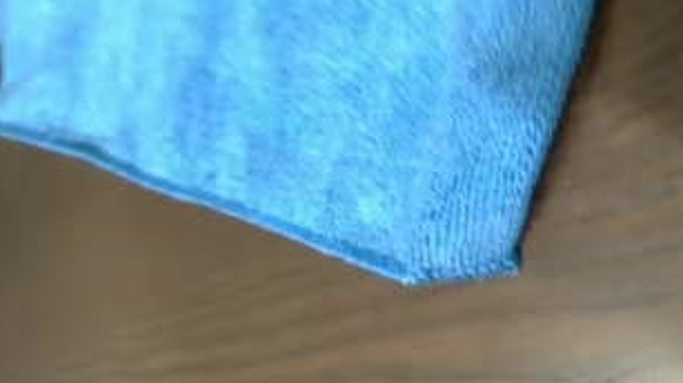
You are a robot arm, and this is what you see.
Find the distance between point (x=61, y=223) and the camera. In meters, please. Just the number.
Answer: 0.324
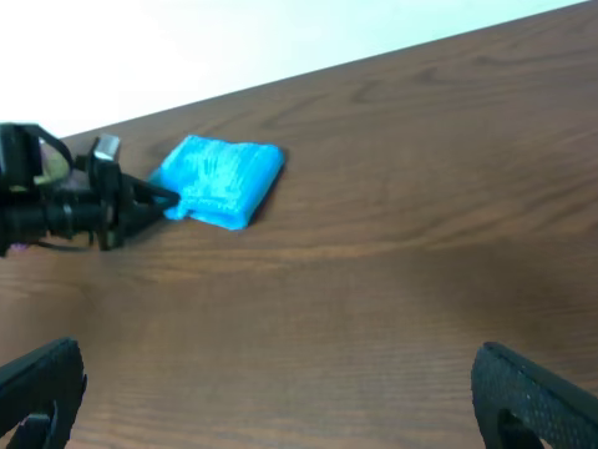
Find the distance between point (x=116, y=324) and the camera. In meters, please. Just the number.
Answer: 0.461
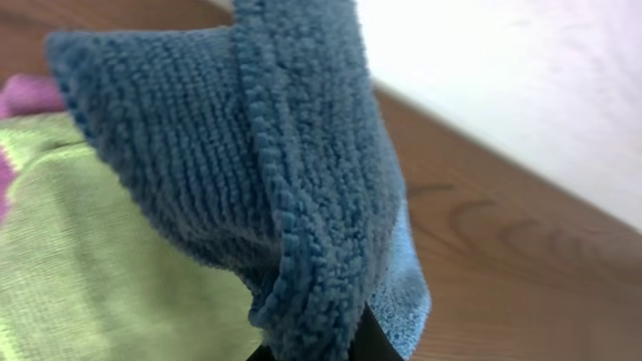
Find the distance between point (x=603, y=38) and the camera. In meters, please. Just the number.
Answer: 0.280
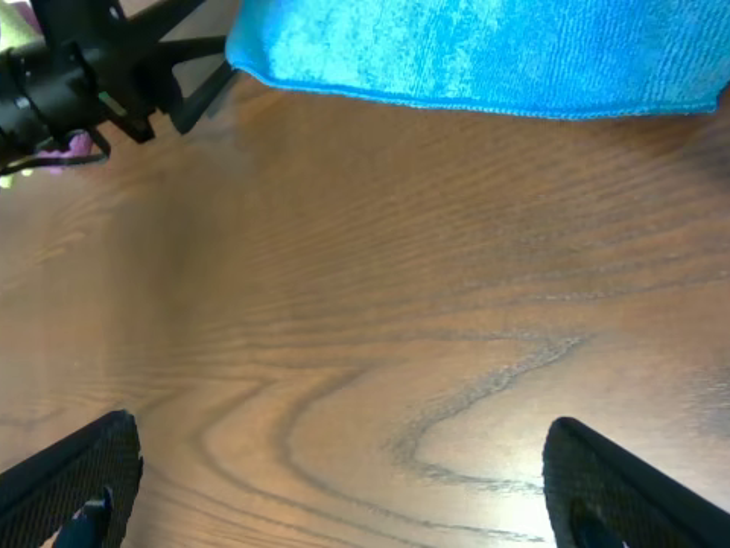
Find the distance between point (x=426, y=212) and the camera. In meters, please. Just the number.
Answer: 0.244
